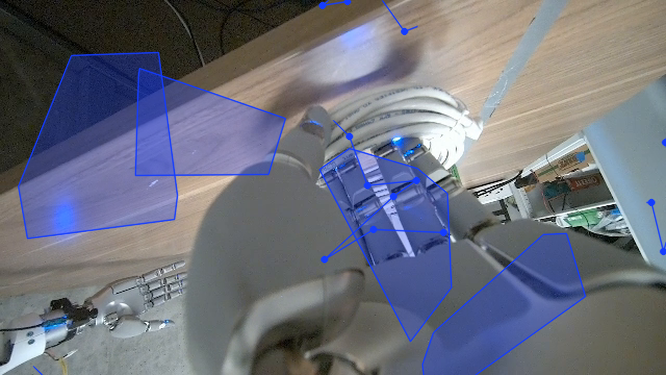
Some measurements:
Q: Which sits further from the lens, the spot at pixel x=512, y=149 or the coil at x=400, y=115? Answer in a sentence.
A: Between the coil at x=400, y=115 and the spot at pixel x=512, y=149, the more distant from the lens is the spot at pixel x=512, y=149.
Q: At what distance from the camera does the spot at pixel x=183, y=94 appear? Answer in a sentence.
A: The distance from the camera to the spot at pixel x=183, y=94 is 16.5 centimeters.
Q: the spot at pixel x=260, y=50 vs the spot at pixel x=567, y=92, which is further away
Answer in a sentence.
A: Ranking the spot at pixel x=260, y=50 and the spot at pixel x=567, y=92 by depth, the farther comes out as the spot at pixel x=567, y=92.
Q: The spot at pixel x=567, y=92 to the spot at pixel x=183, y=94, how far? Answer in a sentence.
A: Measured point to point, the spot at pixel x=567, y=92 and the spot at pixel x=183, y=94 are 39.6 centimeters apart.
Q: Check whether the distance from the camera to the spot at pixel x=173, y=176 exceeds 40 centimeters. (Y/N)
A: N
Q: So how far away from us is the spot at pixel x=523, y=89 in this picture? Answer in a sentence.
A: From the look of it, the spot at pixel x=523, y=89 is 23.8 centimeters from the camera.
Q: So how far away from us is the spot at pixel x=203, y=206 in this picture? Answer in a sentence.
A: The spot at pixel x=203, y=206 sits 34.7 centimeters from the camera.
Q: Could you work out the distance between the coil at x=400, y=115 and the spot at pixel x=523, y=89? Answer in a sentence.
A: Taking depth into account, the coil at x=400, y=115 and the spot at pixel x=523, y=89 are 20.0 centimeters apart.
